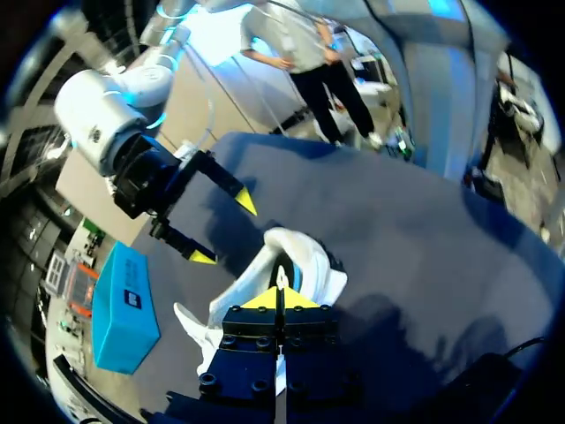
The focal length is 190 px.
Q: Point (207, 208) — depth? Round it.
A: The camera is 0.52 metres from point (207, 208).
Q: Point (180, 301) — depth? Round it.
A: The camera is 0.36 metres from point (180, 301).
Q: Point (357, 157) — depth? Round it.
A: The camera is 0.35 metres from point (357, 157).
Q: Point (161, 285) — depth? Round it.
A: The camera is 0.43 metres from point (161, 285).
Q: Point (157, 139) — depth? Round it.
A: The camera is 1.59 metres from point (157, 139).
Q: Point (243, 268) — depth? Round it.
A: The camera is 0.33 metres from point (243, 268).
